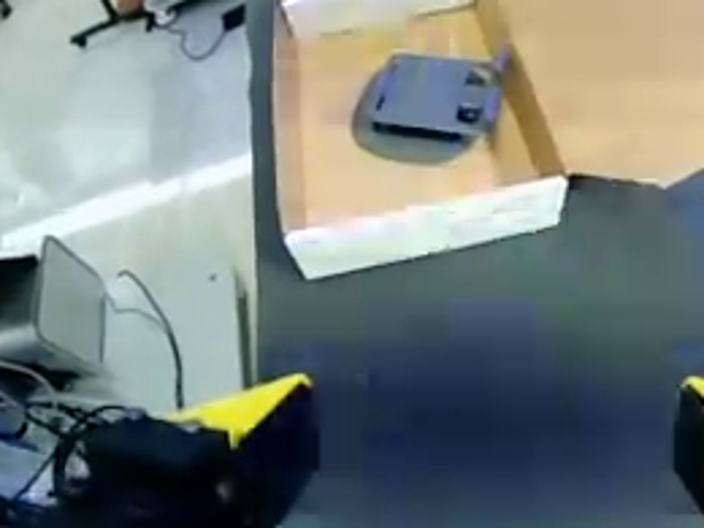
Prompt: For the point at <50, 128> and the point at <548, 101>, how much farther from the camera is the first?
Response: 55.1 inches

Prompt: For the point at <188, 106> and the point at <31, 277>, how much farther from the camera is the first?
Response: 22.3 inches

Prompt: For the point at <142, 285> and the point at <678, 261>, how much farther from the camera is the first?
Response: 35.6 inches

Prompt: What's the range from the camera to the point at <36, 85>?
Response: 72.5 inches

